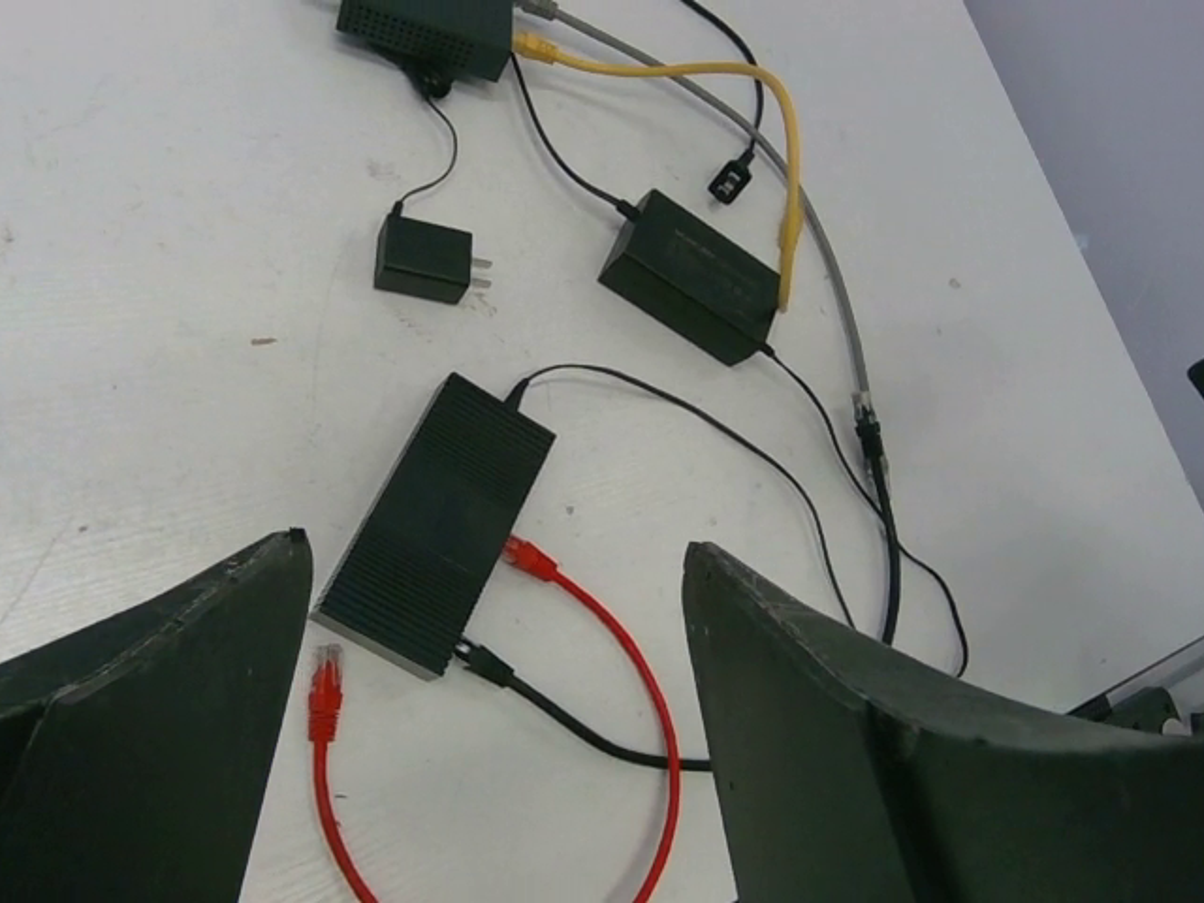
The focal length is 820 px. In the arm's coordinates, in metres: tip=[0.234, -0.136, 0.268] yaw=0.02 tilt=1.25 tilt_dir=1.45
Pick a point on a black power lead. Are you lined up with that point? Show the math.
Black power lead: at (482, 663)
Spot straight below the gripper: (296, 667)
Offset right in the image: about 0.086 m
Offset up in the image: about 0.004 m
Image right, in the arm's axes = (cos(yaw), sin(yaw)) = (cos(0.02), sin(0.02)) = (1.000, 0.020)
Image up, in the arm's axes = (-sin(yaw), cos(yaw)) = (-0.020, 1.000)
Move = offset right * image right + offset up * image up = 0.086 * (1.000, 0.020) + 0.004 * (-0.020, 1.000) = (0.086, 0.006) m
New position = tip + move = (0.234, -0.136) + (0.086, 0.006) = (0.320, -0.130) m
Length of the move = sqrt(0.086^2 + 0.006^2) = 0.086 m
Lined up (within 0.02 m)? 0.086 >= 0.02, so no
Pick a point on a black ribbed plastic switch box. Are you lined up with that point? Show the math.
Black ribbed plastic switch box: at (416, 565)
Spot straight below the gripper: (296, 667)
Offset right in the image: about 0.048 m
Offset up in the image: about 0.047 m
Image right, in the arm's axes = (cos(yaw), sin(yaw)) = (cos(0.02), sin(0.02)) = (1.000, 0.020)
Image up, in the arm's axes = (-sin(yaw), cos(yaw)) = (-0.020, 1.000)
Move = offset right * image right + offset up * image up = 0.048 * (1.000, 0.020) + 0.047 * (-0.020, 1.000) = (0.047, 0.048) m
New position = tip + move = (0.234, -0.136) + (0.047, 0.048) = (0.281, -0.088) m
Length of the move = sqrt(0.047^2 + 0.048^2) = 0.067 m
Lined up (within 0.02 m)? 0.067 >= 0.02, so no
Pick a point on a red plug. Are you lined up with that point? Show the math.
Red plug: at (522, 554)
Spot straight below the gripper: (296, 667)
Offset right in the image: about 0.105 m
Offset up in the image: about 0.060 m
Image right, in the arm's axes = (cos(yaw), sin(yaw)) = (cos(0.02), sin(0.02)) = (1.000, 0.020)
Image up, in the arm's axes = (-sin(yaw), cos(yaw)) = (-0.020, 1.000)
Move = offset right * image right + offset up * image up = 0.105 * (1.000, 0.020) + 0.060 * (-0.020, 1.000) = (0.104, 0.062) m
New position = tip + move = (0.234, -0.136) + (0.104, 0.062) = (0.338, -0.074) m
Length of the move = sqrt(0.104^2 + 0.062^2) = 0.121 m
Lined up (within 0.02 m)? 0.121 >= 0.02, so no
